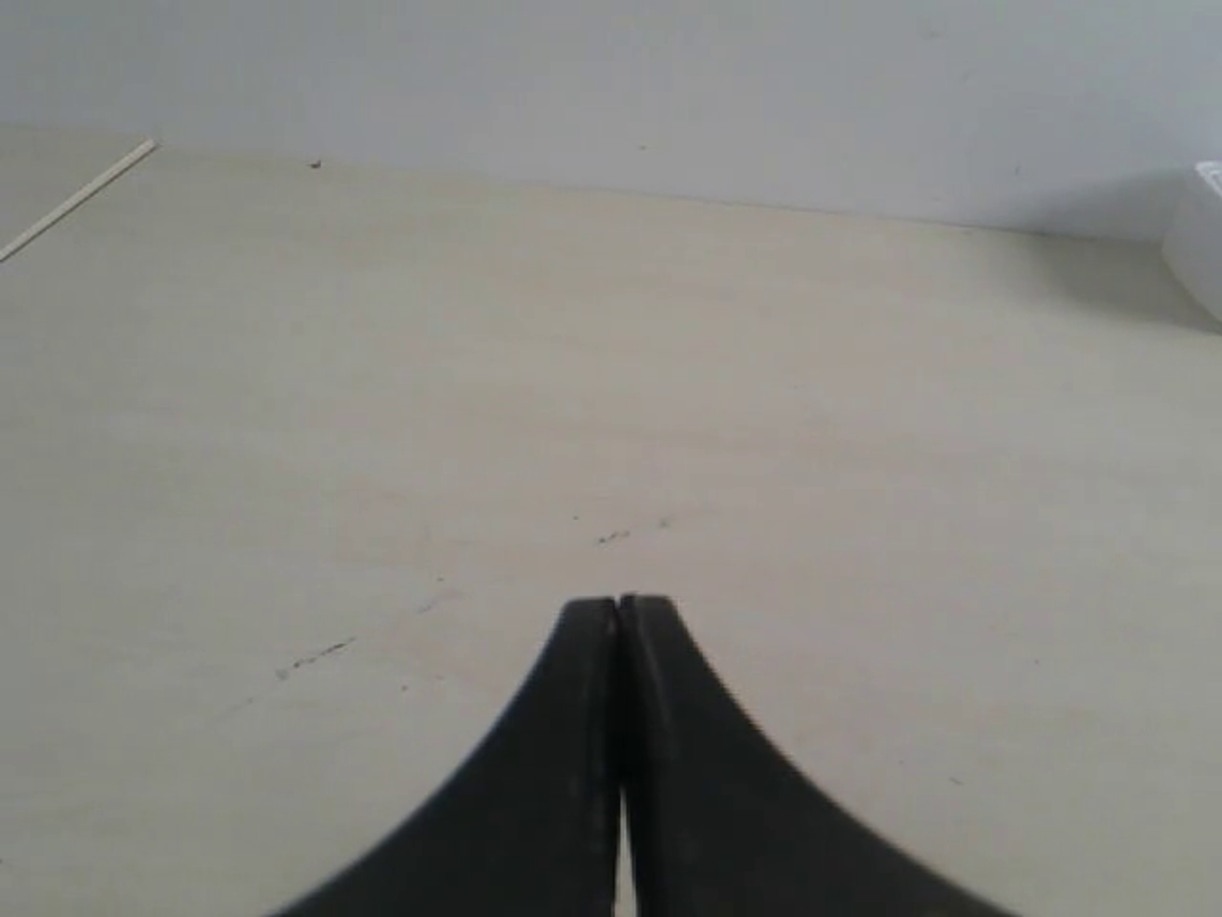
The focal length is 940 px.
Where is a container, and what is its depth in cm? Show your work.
Position in the image: (1201, 230)
Endpoints: (1191, 169), (1191, 297)
Apparent span = 297 - 169 = 128 px
Real span ≈ 8.7 cm
Depth = focal length * real span / apparent span = 940 * 8.7 / 128 = 63.9 cm
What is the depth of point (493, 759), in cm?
7.9
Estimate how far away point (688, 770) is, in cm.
7.7
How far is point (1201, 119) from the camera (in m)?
0.608
